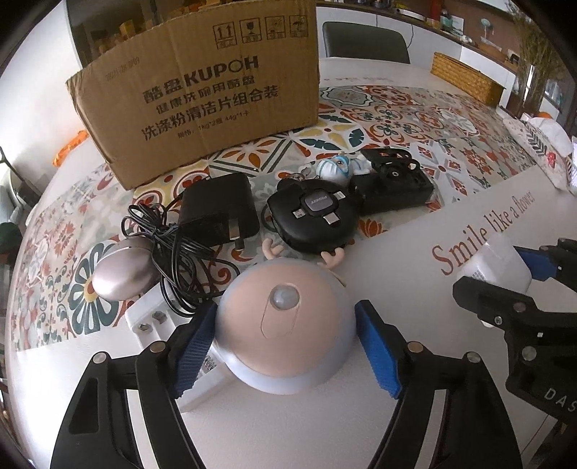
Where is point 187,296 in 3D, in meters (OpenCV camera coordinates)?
(-0.055, 0.028, 0.113)

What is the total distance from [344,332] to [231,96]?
7.68 inches

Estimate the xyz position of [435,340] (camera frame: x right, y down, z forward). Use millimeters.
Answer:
(92, 59, 105)

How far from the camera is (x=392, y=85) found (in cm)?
33.1

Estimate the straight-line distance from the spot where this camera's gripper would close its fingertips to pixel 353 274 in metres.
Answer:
0.05

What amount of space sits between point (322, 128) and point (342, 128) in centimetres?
2.3

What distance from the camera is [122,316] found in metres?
0.13

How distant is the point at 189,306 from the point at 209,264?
1.48 inches

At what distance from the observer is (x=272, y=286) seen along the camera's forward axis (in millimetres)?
99

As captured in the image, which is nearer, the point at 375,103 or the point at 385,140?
the point at 385,140

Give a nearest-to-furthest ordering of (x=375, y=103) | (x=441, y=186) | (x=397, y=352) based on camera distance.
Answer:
(x=397, y=352), (x=441, y=186), (x=375, y=103)

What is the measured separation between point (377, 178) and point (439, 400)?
0.507 feet

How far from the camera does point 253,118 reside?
0.18 meters

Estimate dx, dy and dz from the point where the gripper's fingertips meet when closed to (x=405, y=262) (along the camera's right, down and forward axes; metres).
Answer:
(0.081, -0.023, 0.004)

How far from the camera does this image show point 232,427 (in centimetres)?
8.9

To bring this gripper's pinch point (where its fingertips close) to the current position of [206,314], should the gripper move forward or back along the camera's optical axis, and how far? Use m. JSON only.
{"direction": "back", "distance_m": 0.033}

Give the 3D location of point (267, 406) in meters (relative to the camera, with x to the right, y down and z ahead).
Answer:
(-0.010, 0.087, 0.097)

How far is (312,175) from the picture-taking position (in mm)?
182

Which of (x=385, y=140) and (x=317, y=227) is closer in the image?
(x=317, y=227)

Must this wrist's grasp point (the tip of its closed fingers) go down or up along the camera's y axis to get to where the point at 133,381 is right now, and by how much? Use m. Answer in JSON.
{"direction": "down", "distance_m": 0.017}

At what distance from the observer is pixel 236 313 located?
0.10 meters

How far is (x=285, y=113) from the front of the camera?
0.621 feet

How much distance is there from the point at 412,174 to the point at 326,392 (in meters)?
0.16

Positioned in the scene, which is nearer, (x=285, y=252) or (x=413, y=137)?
(x=285, y=252)

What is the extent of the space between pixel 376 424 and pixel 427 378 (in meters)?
0.06

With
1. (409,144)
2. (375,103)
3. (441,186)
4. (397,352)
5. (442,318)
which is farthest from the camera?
(375,103)

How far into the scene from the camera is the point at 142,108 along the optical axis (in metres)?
0.13
